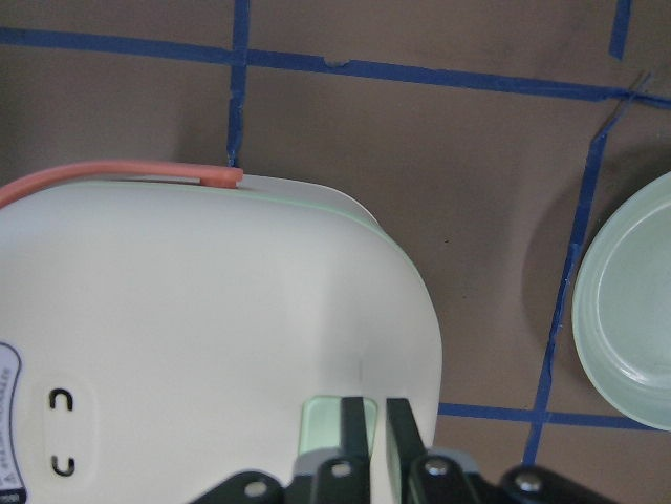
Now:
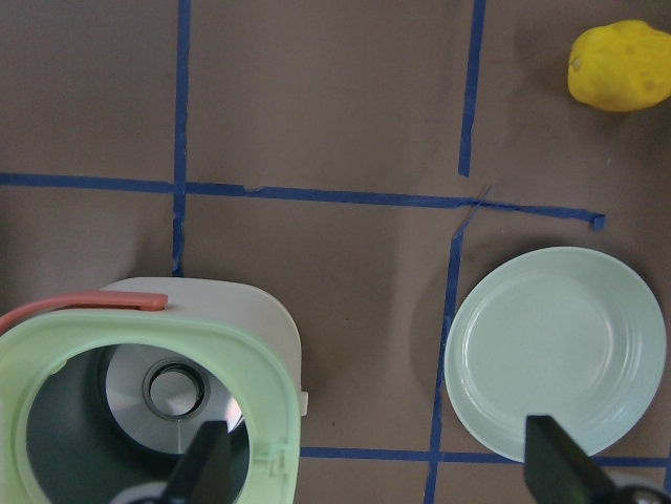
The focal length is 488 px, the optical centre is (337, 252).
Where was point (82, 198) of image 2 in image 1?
[111, 67]
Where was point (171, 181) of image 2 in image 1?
[229, 47]
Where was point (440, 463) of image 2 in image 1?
[546, 425]
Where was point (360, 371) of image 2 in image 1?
[456, 309]
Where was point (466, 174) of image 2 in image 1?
[618, 56]
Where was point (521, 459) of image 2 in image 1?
[653, 425]
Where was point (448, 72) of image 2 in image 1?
out of view
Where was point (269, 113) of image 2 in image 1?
out of view
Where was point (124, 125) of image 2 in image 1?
out of view
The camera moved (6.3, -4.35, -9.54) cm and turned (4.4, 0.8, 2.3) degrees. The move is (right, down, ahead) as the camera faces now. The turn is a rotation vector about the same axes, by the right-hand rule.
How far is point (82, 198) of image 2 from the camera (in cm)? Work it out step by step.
Match in image 1: (111, 67)
Lens distortion: small
Without the rotation = (111, 67) rotated by (-4.4, -0.8, -2.3) degrees = (102, 117)
Parallax in y = 117 - 198 = -81 px
Pixels from centre = 117 - 252 = -135 px
Depth = (focal length * move down - pixels from centre * move ahead) / parallax = (488 * (-4.35) - (-135) * (-9.54)) / (-81) = (-2122.8 - 1287.9) / (-81) = -3410.7 / (-81) = 42.1 cm
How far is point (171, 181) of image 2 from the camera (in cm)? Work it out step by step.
Match in image 1: (229, 47)
Lens distortion: small
Without the rotation = (229, 47) rotated by (-4.4, -0.8, -2.3) degrees = (218, 94)
Parallax in y = 94 - 181 = -87 px
Pixels from centre = 94 - 252 = -158 px
Depth = (focal length * move down - pixels from centre * move ahead) / parallax = (488 * (-4.35) - (-158) * (-9.54)) / (-87) = (-2122.8 - 1507.32) / (-87) = -3630.12 / (-87) = 41.7 cm
